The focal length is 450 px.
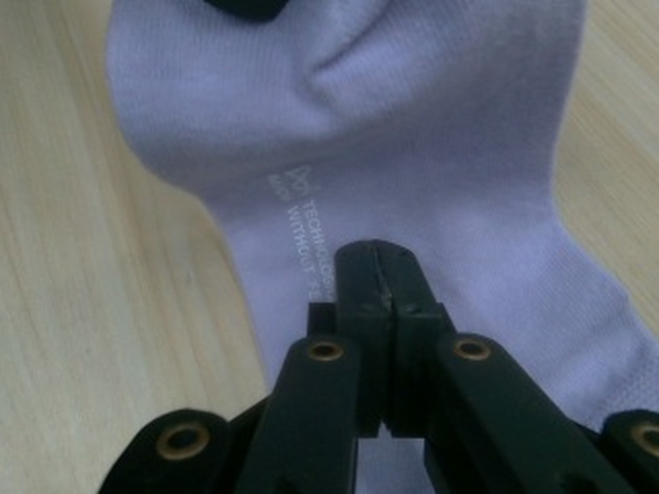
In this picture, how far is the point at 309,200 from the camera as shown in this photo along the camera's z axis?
0.110 m

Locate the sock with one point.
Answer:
(377, 132)

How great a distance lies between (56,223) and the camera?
5.12 inches

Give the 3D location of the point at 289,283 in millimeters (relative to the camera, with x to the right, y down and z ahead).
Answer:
(-10, 9, 108)

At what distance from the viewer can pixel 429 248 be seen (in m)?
0.103

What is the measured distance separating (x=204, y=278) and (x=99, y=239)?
34mm

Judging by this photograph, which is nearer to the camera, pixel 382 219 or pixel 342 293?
pixel 342 293

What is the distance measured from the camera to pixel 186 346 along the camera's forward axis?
115mm

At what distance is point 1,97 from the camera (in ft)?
0.484

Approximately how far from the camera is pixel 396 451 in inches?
3.49

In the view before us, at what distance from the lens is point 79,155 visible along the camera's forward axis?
0.138 m

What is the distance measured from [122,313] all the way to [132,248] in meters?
0.019

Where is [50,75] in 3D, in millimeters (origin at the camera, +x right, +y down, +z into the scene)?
(-95, -59, 151)

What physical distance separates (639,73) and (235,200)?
132 millimetres

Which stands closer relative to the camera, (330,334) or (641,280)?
(330,334)

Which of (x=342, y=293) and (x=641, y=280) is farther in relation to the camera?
(x=641, y=280)

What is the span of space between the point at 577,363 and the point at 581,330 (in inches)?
0.46

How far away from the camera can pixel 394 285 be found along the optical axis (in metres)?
0.083
